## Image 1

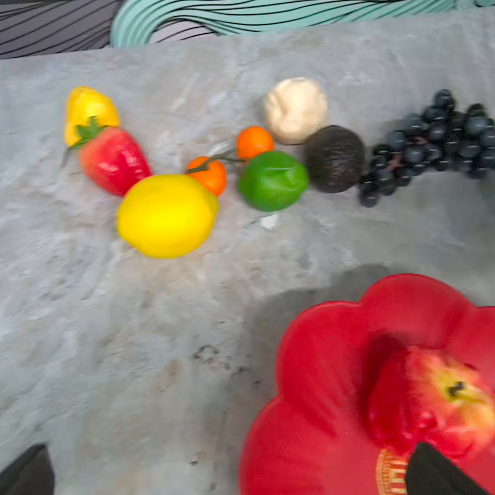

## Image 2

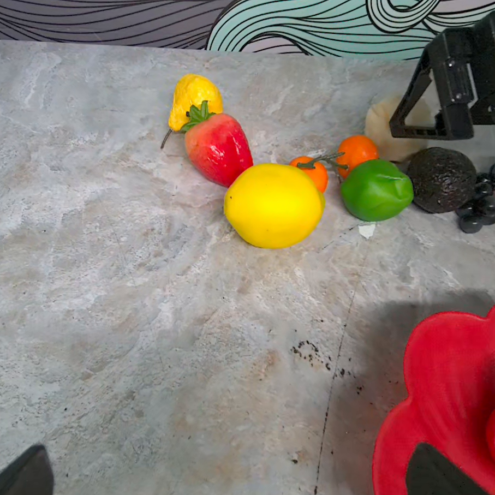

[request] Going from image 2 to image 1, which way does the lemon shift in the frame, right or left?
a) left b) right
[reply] a)
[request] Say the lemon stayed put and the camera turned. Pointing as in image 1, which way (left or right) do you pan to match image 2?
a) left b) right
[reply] a)
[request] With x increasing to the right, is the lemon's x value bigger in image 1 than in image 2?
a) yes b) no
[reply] b)
